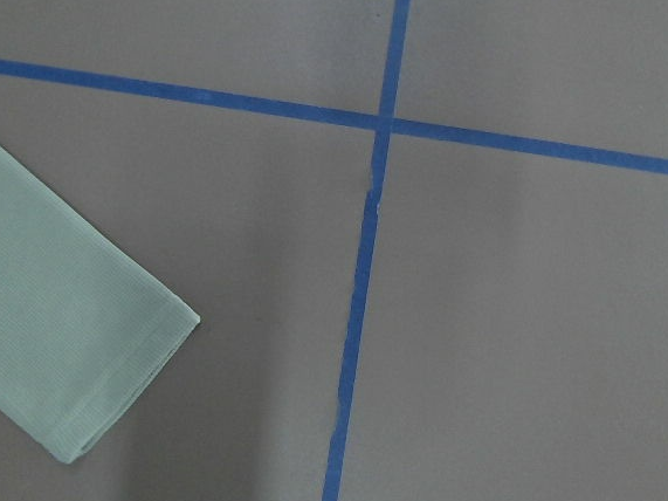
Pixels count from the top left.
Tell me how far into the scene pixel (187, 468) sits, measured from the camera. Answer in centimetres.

34.6

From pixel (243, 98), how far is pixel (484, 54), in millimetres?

164

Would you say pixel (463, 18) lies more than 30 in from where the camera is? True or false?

false

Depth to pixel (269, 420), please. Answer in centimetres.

34.8

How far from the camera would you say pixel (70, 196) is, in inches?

14.1

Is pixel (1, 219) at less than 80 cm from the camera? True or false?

true

